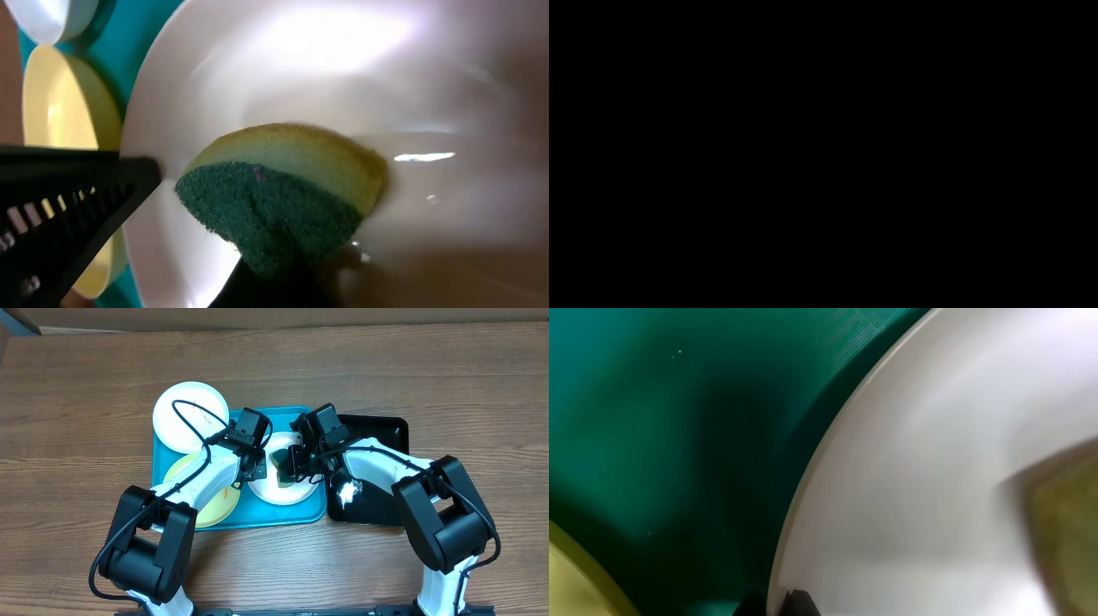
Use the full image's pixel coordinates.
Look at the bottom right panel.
Length of the straight line joining the spot at (745, 343) and the white plate at (939, 456)? Answer in a sentence. My estimate is 5.1 cm.
Tell me how far into the scene the spot at (553, 532) sits, measured from the camera. Tell me briefly. Maybe 8.8 cm.
How much distance separates the camera from the white plate at (939, 456)? Tell me briefly. 9.8 cm.
So how far is the spot at (914, 385) from the spot at (1078, 325)? Tell me briefly. Roughly 3.8 cm.
Range to the spot at (745, 343)? Answer in a sentence. It's roughly 8.9 cm from the lens.
Give the depth of the spot at (1049, 432) relative to the camera. Tell me briefly. Roughly 10.1 cm.
Let me know the depth of the spot at (914, 385). Answer in a sentence. That's 9.3 cm.
